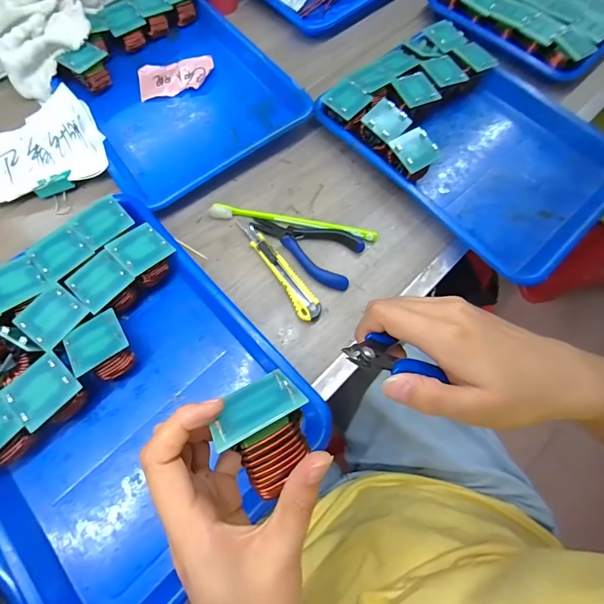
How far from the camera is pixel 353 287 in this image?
0.395 meters

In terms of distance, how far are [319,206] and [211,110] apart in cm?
20.4

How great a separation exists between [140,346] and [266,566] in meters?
0.248

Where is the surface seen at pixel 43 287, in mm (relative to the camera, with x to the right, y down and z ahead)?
(-238, -15, 331)

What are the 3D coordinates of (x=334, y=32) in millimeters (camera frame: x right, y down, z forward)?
(50, -423, 535)

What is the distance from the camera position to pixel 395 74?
0.439m

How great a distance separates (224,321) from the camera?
0.363m

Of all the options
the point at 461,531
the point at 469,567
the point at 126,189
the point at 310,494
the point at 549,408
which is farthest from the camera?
the point at 126,189

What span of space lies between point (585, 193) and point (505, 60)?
24.2cm

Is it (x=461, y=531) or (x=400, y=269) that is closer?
(x=461, y=531)

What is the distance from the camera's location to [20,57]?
1.349ft

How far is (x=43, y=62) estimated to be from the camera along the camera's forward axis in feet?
1.398

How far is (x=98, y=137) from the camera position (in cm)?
40.0

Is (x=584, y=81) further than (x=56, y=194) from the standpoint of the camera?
Yes

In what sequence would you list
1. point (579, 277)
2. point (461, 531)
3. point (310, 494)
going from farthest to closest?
point (579, 277), point (461, 531), point (310, 494)

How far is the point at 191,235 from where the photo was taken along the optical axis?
1.343 ft

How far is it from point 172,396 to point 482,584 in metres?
0.269

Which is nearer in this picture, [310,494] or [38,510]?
[310,494]

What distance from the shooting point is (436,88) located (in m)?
0.448

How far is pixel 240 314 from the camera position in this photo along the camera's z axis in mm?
348

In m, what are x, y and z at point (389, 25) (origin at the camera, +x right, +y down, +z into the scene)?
(0.143, -0.453, 0.563)

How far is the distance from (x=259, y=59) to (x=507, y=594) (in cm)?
58.4

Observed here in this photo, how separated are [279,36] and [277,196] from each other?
12.07 inches
